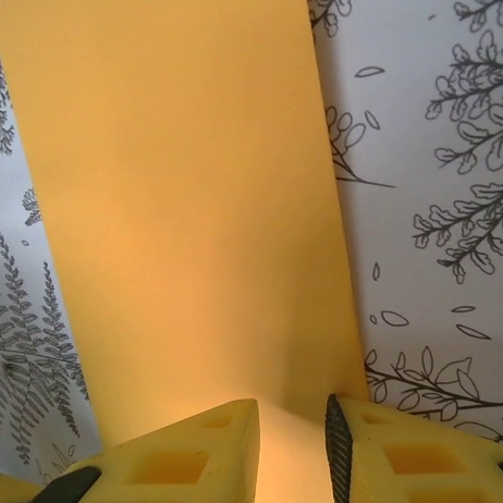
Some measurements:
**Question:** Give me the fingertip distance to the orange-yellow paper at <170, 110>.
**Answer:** approx 0.07 m

